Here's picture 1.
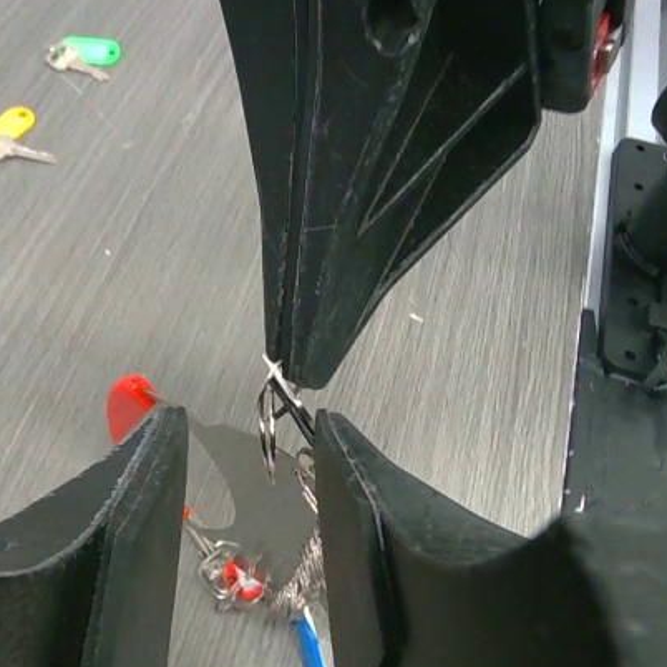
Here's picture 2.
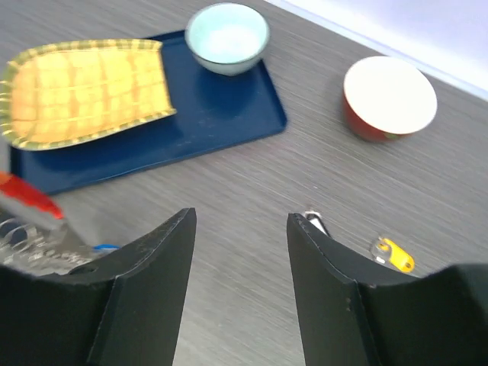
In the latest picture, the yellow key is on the right.
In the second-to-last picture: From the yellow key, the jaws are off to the right as seen in the photo.
